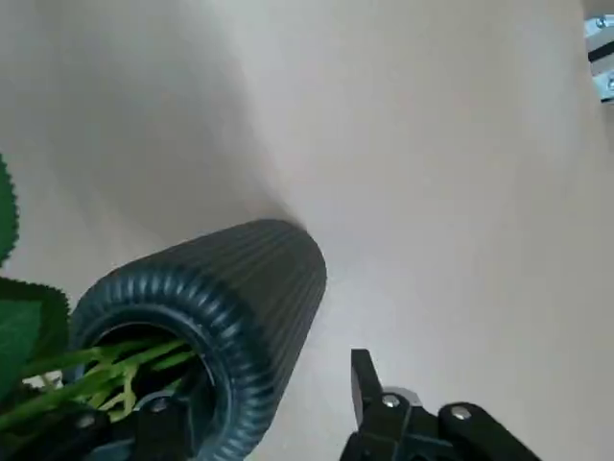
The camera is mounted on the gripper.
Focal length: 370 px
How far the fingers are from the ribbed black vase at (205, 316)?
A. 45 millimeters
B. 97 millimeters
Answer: A
